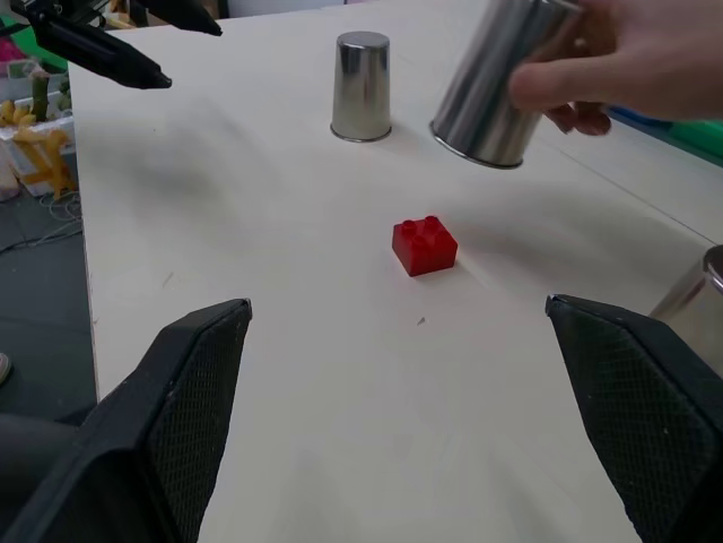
**i need the depth for the point at 507,229
Reply in plain English.**
That's 32 cm.

**Tell me whether the point at 446,130 is closer to the camera than the point at 139,205. Answer yes or no.**
yes

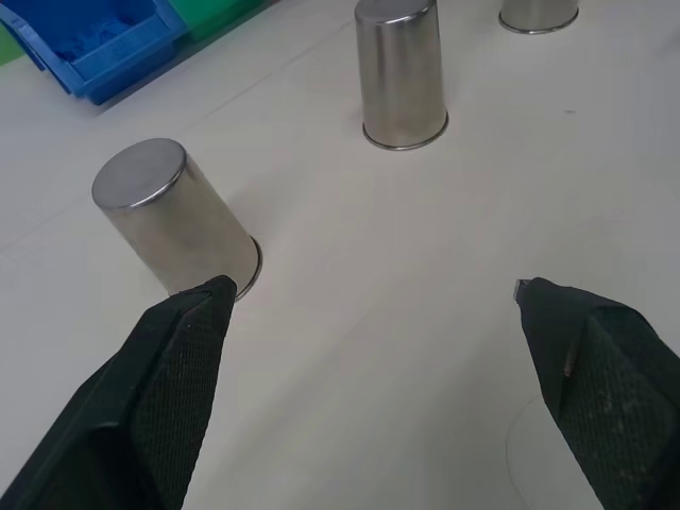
**i need the depth for the point at 233,262
Reply in plain English.**
That's 23 cm.

**Tell me whether the point at 157,50 is closer to the camera than the point at 148,413. Answer yes or no.**
no

